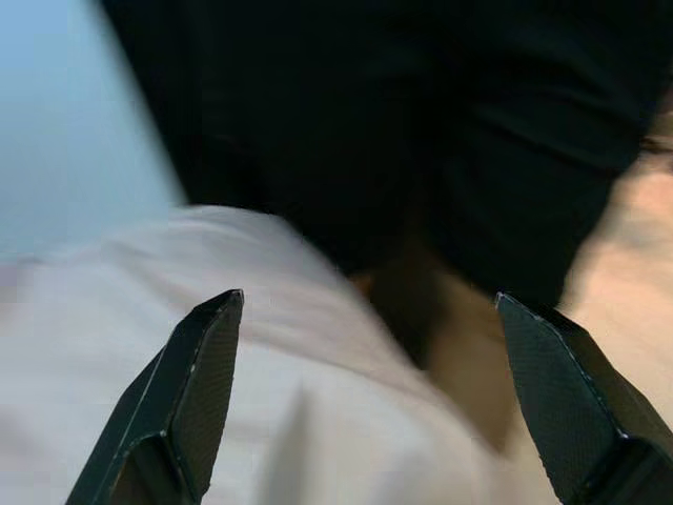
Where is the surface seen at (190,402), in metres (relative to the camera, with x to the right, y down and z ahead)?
(-0.025, 0.027, 0.073)

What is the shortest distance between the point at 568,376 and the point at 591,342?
0.012m

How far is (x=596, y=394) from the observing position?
0.069 m

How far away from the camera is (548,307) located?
0.316 ft

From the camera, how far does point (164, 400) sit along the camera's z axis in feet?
0.227

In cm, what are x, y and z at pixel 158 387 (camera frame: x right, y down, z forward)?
(-3.0, 2.4, 7.2)

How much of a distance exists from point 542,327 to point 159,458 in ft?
0.245

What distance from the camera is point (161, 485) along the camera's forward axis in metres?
0.068

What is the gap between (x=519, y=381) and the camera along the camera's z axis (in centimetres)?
9.8

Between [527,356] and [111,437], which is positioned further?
[527,356]

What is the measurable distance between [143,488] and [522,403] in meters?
0.078

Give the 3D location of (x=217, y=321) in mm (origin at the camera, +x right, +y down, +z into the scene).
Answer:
(-25, 16, 90)

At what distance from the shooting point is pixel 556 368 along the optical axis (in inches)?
3.16

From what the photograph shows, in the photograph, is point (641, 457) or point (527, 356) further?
point (527, 356)

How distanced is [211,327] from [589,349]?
0.074 m

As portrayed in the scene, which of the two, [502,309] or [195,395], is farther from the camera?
[502,309]

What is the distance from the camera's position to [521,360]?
0.096 m

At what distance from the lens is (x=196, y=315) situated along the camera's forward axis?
3.65 inches

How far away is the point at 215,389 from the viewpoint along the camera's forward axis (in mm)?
86

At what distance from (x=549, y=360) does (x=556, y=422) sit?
0.039 feet
